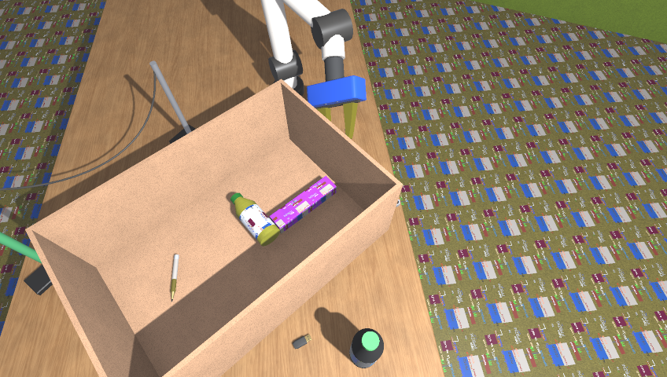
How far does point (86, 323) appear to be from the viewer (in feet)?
2.022

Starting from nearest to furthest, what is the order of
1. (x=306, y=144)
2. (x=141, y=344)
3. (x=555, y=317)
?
(x=141, y=344)
(x=306, y=144)
(x=555, y=317)

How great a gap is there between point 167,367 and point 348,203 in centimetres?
54.5

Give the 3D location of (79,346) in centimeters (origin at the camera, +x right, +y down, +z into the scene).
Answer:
(-54.4, 33.9, 78.2)

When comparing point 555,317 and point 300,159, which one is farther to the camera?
point 555,317

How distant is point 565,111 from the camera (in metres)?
2.179

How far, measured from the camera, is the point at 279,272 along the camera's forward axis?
864 mm

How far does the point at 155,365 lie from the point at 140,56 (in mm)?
996

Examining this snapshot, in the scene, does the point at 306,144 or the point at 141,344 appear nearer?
the point at 141,344

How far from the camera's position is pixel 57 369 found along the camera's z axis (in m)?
0.760

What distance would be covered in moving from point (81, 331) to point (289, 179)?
55.8 cm

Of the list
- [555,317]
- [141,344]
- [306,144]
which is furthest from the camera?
[555,317]

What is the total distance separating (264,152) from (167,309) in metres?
0.462

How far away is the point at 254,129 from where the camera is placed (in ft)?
3.052

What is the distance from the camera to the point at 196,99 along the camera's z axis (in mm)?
1150

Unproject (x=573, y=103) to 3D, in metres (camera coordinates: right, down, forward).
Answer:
(1.454, -0.516, 2.215)

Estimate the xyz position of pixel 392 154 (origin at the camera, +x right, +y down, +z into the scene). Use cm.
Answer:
(32.3, -18.8, 201.6)

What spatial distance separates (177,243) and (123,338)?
0.242m

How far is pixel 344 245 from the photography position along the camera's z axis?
0.740 meters

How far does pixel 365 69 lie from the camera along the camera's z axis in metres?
1.222

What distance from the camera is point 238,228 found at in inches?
36.28

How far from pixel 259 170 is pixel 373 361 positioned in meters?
0.574
